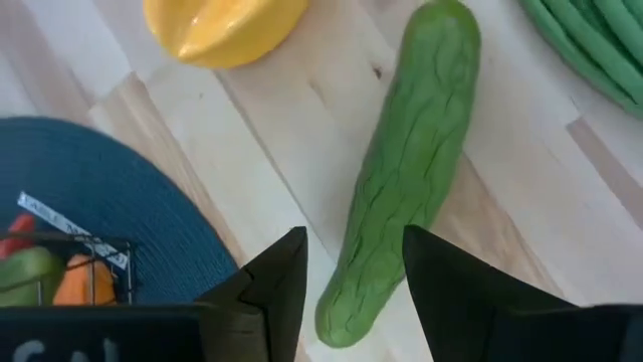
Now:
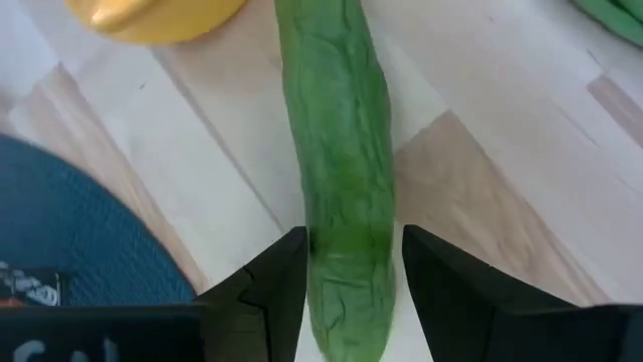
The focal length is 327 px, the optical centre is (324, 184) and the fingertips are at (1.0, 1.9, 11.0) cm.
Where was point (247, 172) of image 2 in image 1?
[284, 173]
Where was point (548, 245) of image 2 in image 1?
[521, 251]
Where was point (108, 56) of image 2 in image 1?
[174, 70]
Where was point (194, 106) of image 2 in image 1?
[243, 116]
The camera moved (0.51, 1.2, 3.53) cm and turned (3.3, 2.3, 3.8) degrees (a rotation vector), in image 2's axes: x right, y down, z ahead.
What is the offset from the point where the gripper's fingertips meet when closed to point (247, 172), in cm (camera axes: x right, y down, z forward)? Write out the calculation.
Same point in image 1: (284, 173)
Lens distortion: small
With the camera's turn undone = (284, 173) rotated by (-3.3, -2.3, -3.8) degrees = (271, 195)
Shift in x = 271 - 247 = 24 px
Pixels from centre = 271 - 324 = -53 px
Depth = (focal length × move right - pixels from centre × move ahead) / shift = (327 × 0.51 - (-53) × 3.53) / 24 = (166.77 - (-187.09)) / 24 = 353.86 / 24 = 14.7 cm
Right of the camera = (x - centre x) × depth / focal length = (247 - 324) × 14.7 / 327 = -3.5 cm
Down from the camera = (y - centre y) × depth / focal length = (172 - 184) × 14.7 / 327 = -0.5 cm
Offset = (right, down, depth) - fingertips = (-3.5, -0.5, 14.7) - (1.0, 1.9, 11.0) = (-4.5, -2.4, 3.7) cm
Is that point where the fingertips would close? no
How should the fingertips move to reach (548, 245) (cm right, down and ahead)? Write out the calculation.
Same point in image 1: (521, 251)
Lens distortion: small
With the camera's turn undone = (521, 251) rotated by (-3.3, -2.3, -3.8) degrees = (510, 256)
Shift in x = 510 - 548 = -38 px
Pixels from centre = 510 - 324 = 186 px
Depth = (focal length × move right - pixels from centre × move ahead) / shift = (327 × 0.51 - 186 × 3.53) / (-38) = (166.77 - 656.58) / (-38) = -489.81 / (-38) = 12.9 cm
Right of the camera ≈ 9.0 cm
Down from the camera ≈ 2.5 cm
Offset = (right, down, depth) - fingertips = (9.0, 2.5, 12.9) - (1.0, 1.9, 11.0) = (8.0, 0.6, 1.9) cm
Is that point where the fingertips would close? no
